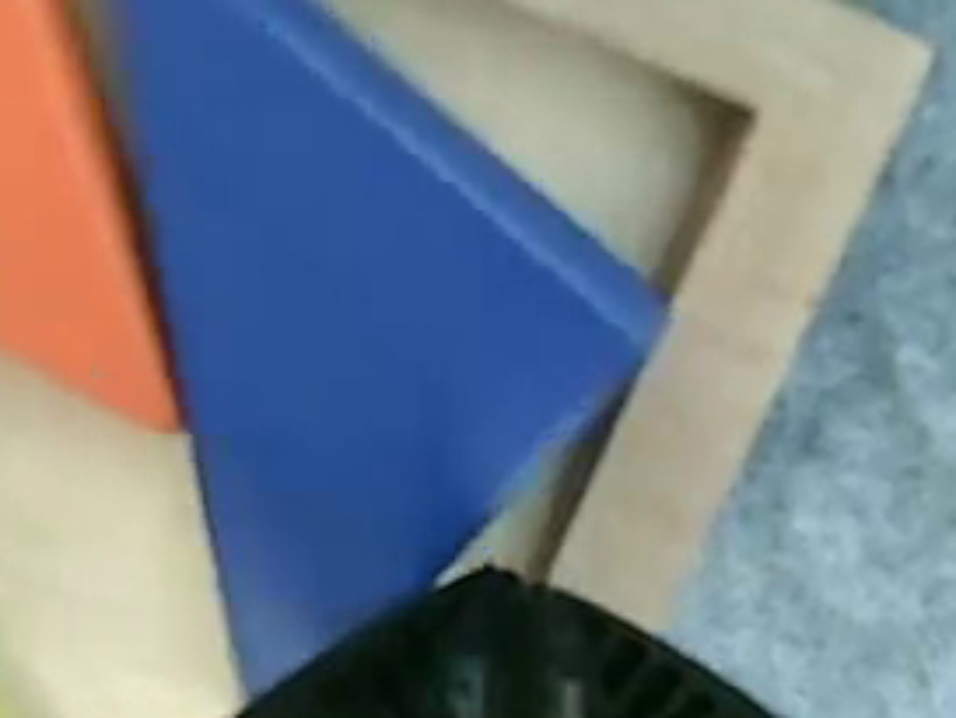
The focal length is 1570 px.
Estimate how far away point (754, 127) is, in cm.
11.0
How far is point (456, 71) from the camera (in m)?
0.113
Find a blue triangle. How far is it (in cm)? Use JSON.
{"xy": [397, 323], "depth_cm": 11.1}
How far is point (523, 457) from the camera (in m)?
0.114
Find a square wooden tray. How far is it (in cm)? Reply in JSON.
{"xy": [709, 110], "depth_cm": 11.5}
